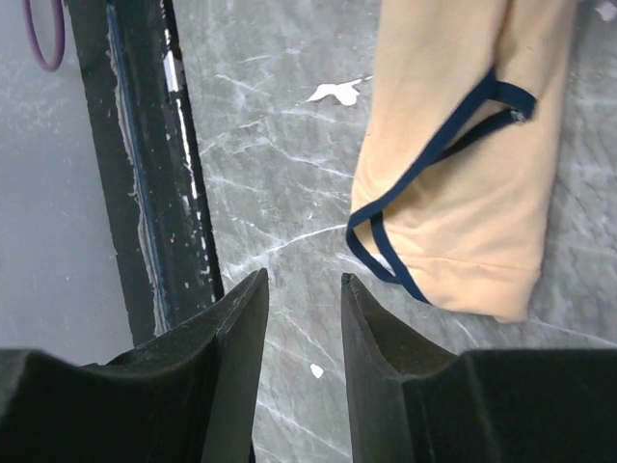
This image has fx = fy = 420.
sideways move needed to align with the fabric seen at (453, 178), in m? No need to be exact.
0.07m to the right
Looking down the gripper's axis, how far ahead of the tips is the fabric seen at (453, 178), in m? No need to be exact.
0.06m
